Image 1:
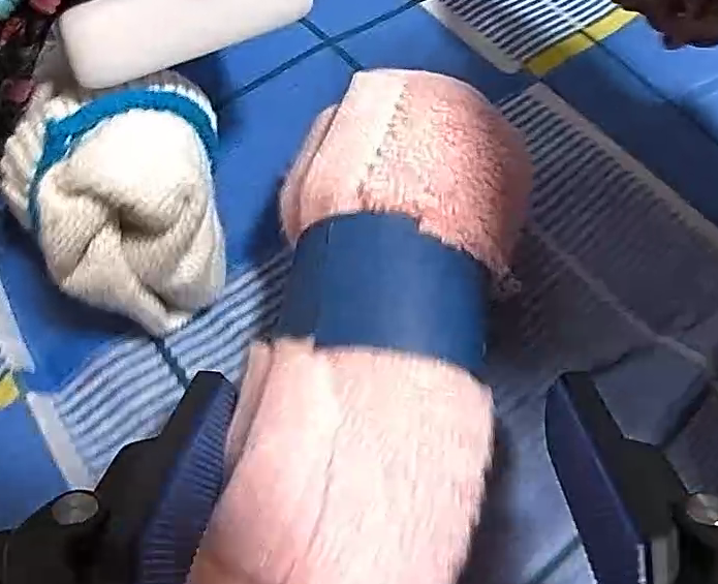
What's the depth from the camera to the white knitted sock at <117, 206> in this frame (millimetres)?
115 millimetres

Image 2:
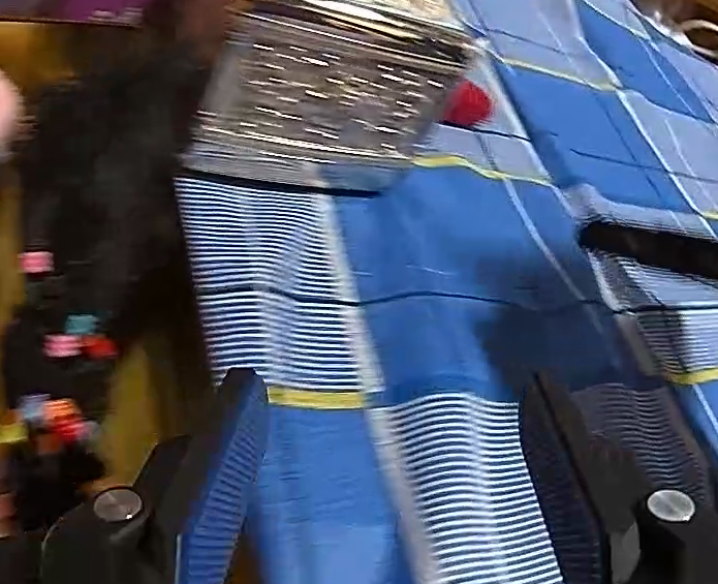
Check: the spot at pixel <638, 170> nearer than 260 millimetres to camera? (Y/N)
N

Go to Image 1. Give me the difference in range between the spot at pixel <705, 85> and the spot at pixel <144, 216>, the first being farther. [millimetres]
80 millimetres

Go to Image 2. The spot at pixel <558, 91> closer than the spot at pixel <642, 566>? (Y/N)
N

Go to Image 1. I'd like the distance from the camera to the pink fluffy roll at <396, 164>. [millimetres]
130 millimetres

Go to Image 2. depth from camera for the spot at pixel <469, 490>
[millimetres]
229 millimetres

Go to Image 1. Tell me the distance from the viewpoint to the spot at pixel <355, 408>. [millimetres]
108 millimetres

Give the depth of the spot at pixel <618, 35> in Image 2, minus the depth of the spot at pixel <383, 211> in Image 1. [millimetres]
519 millimetres

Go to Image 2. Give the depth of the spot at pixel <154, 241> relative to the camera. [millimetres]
203 millimetres

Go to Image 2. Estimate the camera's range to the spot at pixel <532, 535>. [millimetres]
228 millimetres

